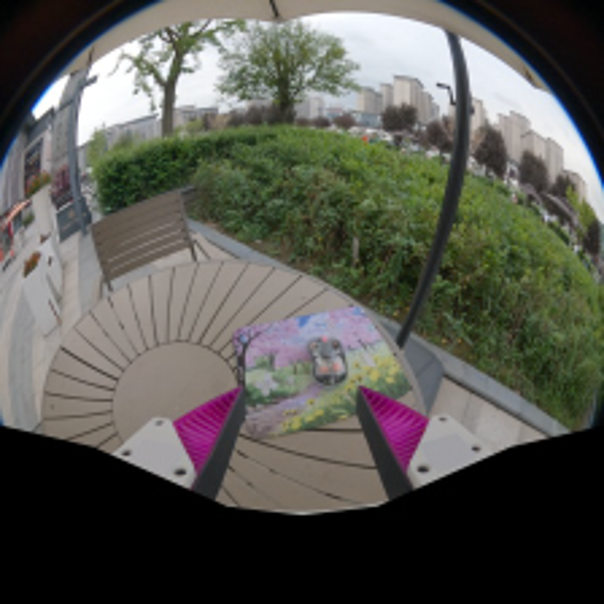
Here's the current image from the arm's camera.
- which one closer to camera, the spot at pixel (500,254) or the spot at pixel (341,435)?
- The spot at pixel (341,435).
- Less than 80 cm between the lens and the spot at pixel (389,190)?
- No.
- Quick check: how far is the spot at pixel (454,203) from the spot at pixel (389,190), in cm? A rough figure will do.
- 128 cm.
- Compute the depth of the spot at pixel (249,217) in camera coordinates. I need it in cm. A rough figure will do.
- 238 cm.
